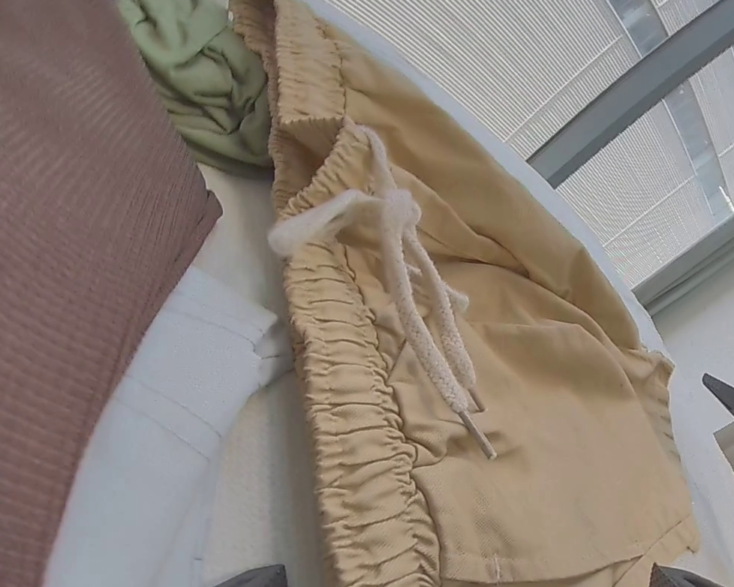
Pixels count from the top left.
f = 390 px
which is nearer, the spot at pixel (541, 150) or the spot at pixel (540, 414) -> Looks like the spot at pixel (540, 414).
The spot at pixel (397, 583) vs the spot at pixel (683, 89): is the first one farther from the camera? Return a boolean. -> False
What is the distance between the camera and the spot at pixel (292, 282)? Measure in cm. Roughly is fine. -> Its depth is about 12 cm.
How far would I have to move to get from the spot at pixel (541, 150) to the spot at pixel (292, 282) in a straight line? Measure in cm. Roughly is fine. -> Best guess: 151 cm.
